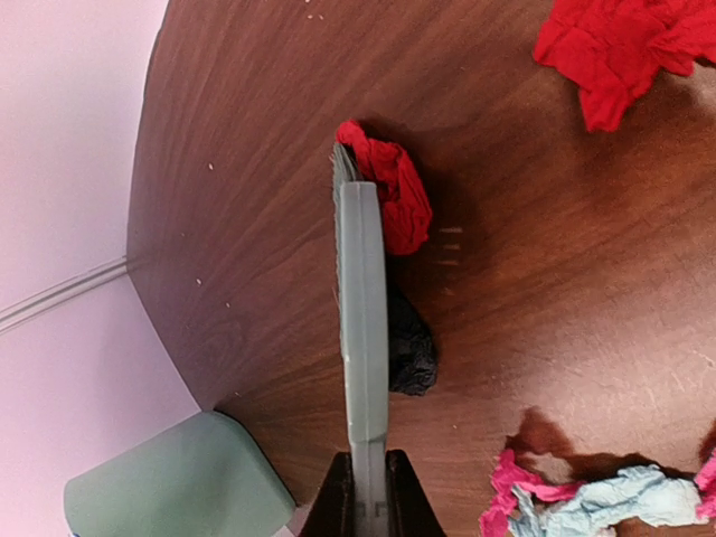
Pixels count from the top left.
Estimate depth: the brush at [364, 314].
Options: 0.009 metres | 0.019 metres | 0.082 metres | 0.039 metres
0.082 metres
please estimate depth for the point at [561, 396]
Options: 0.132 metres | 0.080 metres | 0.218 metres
0.132 metres
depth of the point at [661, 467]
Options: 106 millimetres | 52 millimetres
106 millimetres
